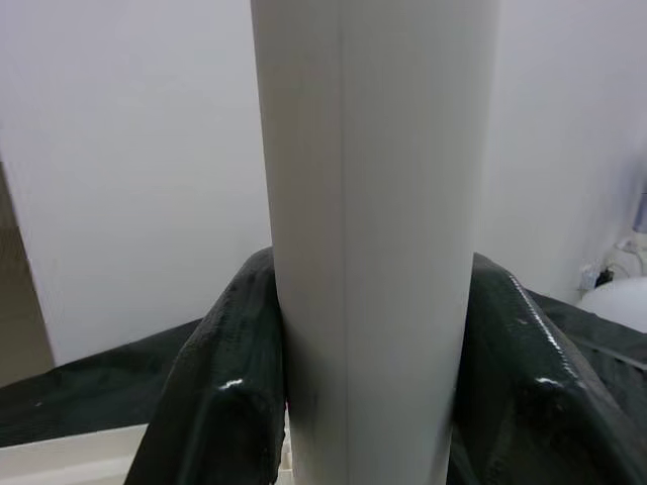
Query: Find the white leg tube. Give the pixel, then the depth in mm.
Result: 369,202, 57 millimeters
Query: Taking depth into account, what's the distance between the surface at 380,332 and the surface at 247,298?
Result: Roughly 23 millimeters
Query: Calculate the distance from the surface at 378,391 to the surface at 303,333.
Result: Roughly 15 millimeters
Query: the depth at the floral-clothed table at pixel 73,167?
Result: Not visible
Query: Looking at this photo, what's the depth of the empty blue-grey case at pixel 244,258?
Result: Empty blue-grey case not visible
